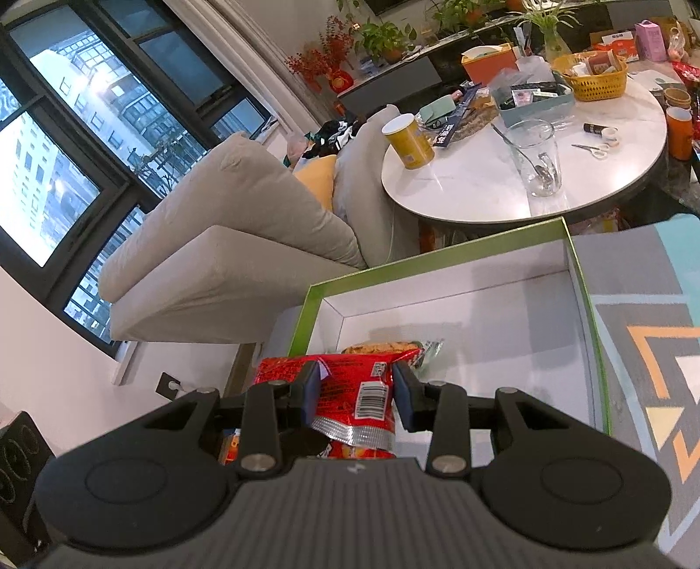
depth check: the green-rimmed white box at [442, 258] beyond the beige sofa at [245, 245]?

No

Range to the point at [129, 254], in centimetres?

Maybe 53.8 centimetres.

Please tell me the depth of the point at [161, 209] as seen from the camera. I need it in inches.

Depth: 19.2 inches.

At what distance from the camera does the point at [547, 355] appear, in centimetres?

23.3 centimetres from the camera.

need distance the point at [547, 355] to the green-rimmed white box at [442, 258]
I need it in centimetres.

I'd say 12.9 centimetres.

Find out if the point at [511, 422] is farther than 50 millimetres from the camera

Yes

